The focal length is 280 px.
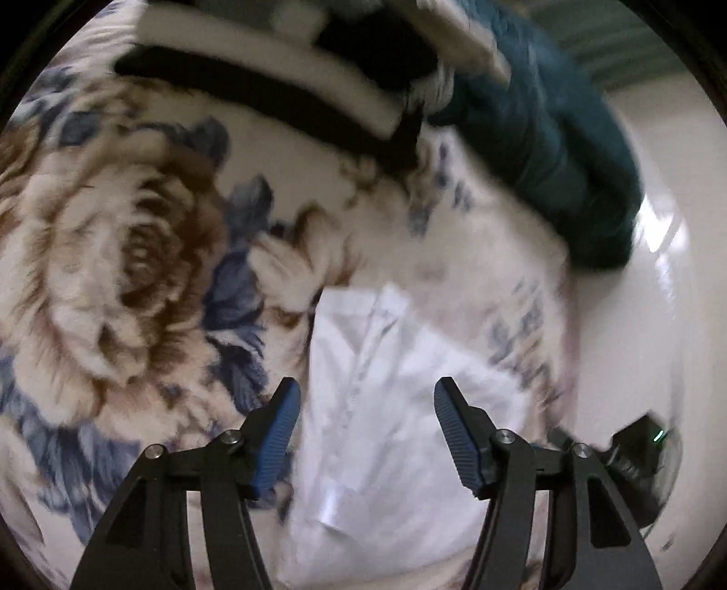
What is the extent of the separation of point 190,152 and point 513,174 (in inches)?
17.92

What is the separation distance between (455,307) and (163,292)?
0.953 ft

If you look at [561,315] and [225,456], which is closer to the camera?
[225,456]

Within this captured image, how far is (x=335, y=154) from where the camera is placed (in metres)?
0.244

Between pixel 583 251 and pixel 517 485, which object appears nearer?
pixel 517 485

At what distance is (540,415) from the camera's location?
1.378ft

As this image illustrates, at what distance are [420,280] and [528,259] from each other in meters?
0.297

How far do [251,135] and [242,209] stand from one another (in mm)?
75

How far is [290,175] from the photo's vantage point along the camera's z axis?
0.700ft

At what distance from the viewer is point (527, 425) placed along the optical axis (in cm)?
38.3

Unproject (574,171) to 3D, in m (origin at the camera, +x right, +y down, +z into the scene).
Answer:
(0.355, -0.232, 0.336)

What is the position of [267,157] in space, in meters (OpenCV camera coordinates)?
(-0.084, -0.127, 0.202)

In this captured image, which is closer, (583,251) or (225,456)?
(225,456)

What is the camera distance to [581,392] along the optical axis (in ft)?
1.920

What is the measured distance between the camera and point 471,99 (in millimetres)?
298

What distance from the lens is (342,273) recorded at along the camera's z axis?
231mm

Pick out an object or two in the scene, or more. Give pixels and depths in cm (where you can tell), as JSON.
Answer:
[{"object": "floral blanket", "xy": [113, 250]}, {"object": "teal garment", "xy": [545, 136], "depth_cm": 29.5}, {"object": "pale floor", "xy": [636, 318]}, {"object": "small white garment", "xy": [391, 363]}]

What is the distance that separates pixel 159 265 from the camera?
0.479 ft
